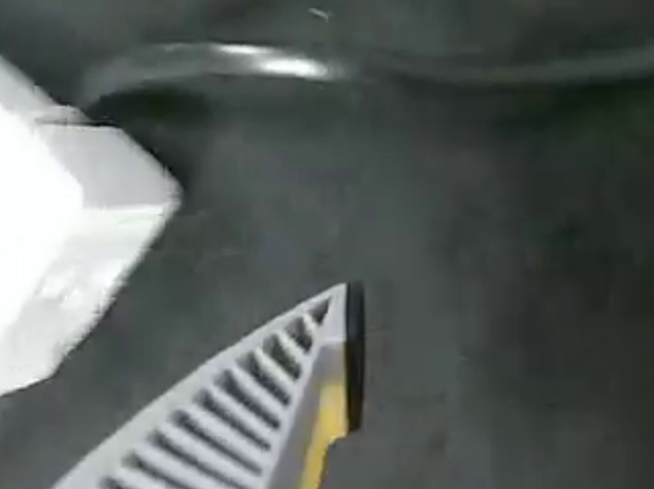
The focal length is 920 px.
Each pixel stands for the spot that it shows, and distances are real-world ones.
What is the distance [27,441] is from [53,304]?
0.137 feet

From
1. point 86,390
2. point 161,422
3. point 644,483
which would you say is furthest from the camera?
point 86,390

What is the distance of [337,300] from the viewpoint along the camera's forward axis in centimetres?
12.7

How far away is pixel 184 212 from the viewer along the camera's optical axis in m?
0.172

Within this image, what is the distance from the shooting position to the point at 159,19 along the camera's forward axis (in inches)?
6.73

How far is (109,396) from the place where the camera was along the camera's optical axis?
184 millimetres

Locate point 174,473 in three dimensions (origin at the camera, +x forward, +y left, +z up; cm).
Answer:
(9.8, 1.5, -2.3)

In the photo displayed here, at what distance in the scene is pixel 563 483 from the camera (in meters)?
0.146

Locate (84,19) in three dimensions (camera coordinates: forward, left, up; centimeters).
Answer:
(17.8, 4.6, 4.3)

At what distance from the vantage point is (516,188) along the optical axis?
14.5 cm

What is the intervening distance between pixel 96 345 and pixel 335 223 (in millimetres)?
56

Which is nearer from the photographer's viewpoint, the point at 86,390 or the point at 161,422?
the point at 161,422

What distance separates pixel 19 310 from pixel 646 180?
0.341ft

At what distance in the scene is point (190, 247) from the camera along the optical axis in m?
0.173

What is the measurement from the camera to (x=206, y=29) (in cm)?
16.7

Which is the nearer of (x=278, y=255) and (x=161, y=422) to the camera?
(x=161, y=422)

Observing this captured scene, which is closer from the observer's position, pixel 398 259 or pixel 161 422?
pixel 161 422

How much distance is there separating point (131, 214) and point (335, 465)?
5.5cm

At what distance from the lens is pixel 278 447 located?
0.333 feet

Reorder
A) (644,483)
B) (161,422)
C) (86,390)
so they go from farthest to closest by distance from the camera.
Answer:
1. (86,390)
2. (644,483)
3. (161,422)

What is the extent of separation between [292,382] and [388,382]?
0.156ft

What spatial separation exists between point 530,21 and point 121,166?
74 millimetres

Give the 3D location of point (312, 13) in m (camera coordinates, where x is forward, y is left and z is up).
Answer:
(0.158, 0.003, 0.040)
